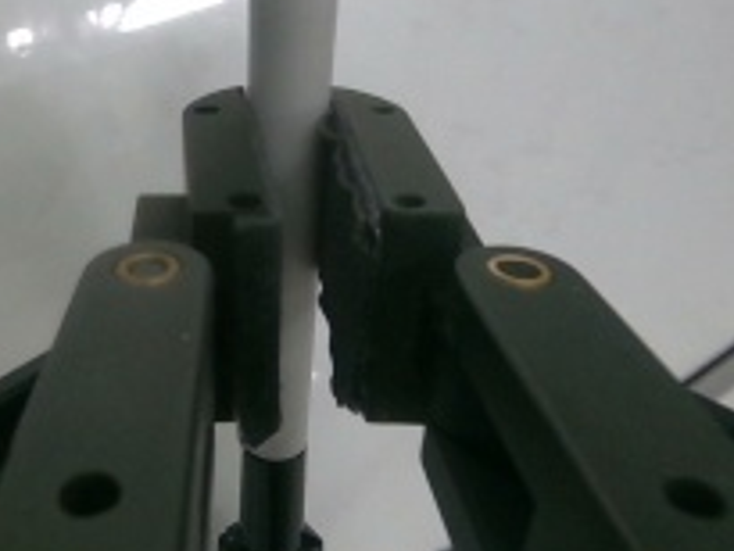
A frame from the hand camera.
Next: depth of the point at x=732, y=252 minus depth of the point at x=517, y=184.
51 millimetres.
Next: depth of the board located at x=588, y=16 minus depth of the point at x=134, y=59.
68 millimetres.
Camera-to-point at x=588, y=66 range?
198 millimetres.
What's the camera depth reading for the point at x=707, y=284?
230 millimetres.
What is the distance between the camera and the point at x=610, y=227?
205 millimetres.
